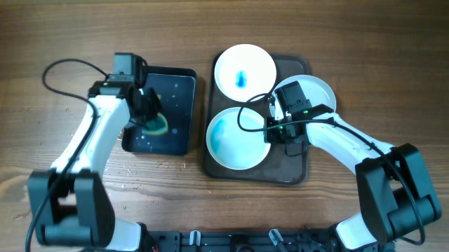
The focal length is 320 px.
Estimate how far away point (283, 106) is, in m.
0.742
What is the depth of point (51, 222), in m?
0.433
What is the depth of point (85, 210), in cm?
42.7
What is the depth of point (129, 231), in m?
0.638
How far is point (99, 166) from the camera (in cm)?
47.7
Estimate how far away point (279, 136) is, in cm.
81.2
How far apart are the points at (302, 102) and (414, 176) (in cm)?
30.2
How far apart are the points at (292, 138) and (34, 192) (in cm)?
55.4
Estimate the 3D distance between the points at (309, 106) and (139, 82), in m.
0.375
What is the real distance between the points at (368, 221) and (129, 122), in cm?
54.9
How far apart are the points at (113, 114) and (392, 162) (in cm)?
45.1
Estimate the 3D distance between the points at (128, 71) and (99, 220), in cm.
32.0
